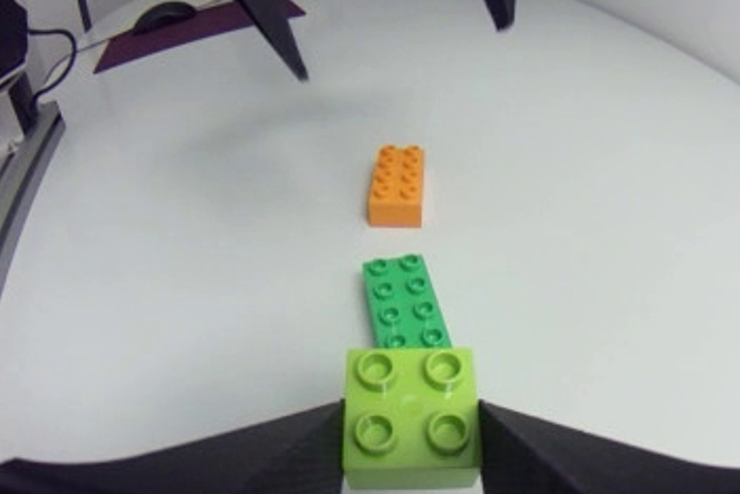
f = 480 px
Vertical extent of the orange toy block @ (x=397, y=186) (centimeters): 2.3
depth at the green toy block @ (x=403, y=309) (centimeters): 22.8
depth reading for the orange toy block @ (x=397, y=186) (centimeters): 28.8
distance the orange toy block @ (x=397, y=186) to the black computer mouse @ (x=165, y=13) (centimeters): 72.0
